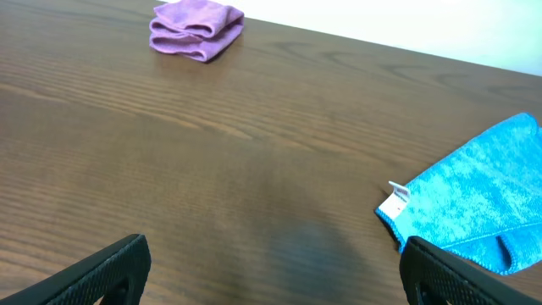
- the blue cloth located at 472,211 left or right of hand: right
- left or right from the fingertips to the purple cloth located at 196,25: left
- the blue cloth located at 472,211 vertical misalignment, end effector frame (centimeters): 11 down
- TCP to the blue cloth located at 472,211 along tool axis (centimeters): 16
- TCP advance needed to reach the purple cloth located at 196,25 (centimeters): 37
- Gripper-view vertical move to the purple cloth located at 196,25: up
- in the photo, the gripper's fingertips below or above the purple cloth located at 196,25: below
